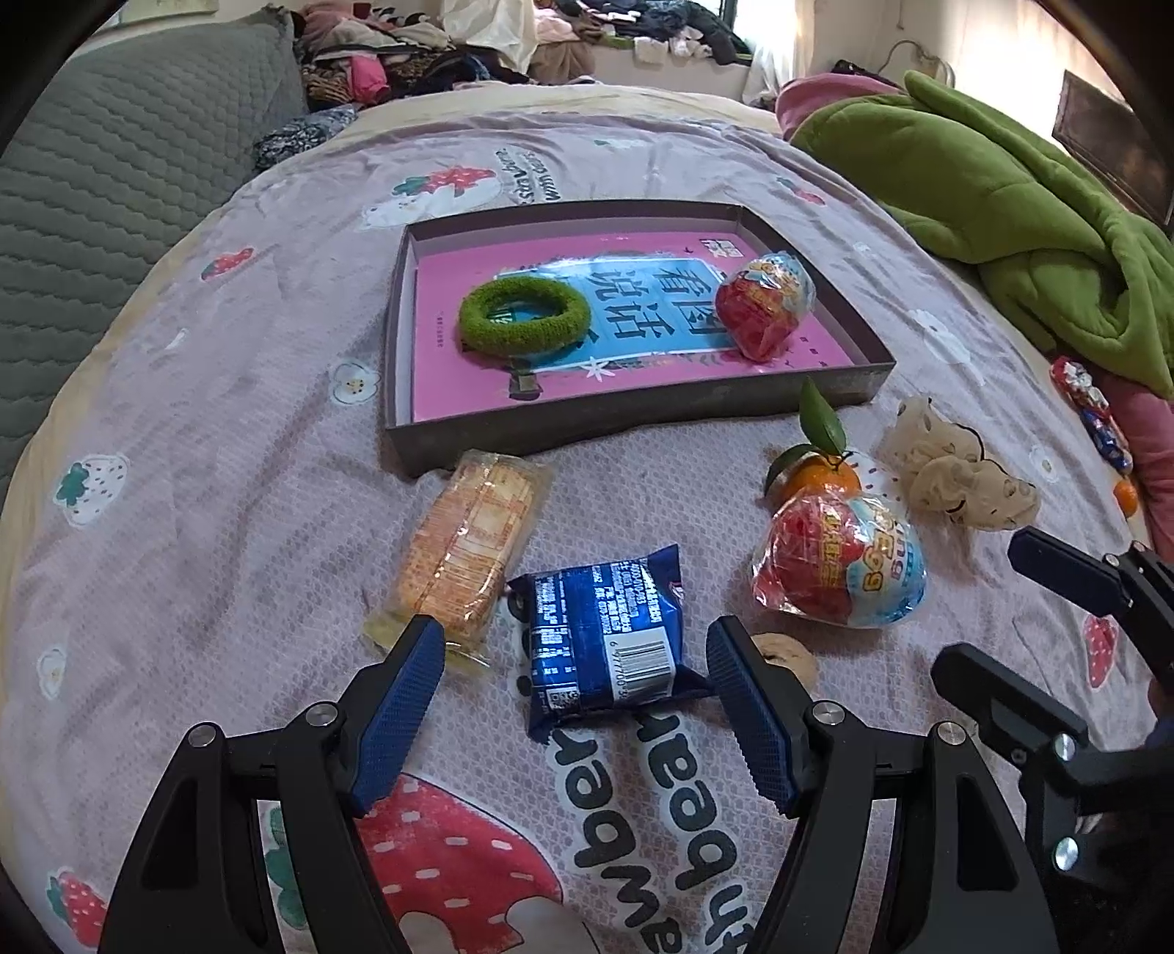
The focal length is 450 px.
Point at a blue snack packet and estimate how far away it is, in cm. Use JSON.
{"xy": [605, 627], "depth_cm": 15.3}
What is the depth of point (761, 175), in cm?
46.0
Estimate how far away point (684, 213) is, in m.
0.339
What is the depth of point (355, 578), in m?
0.175
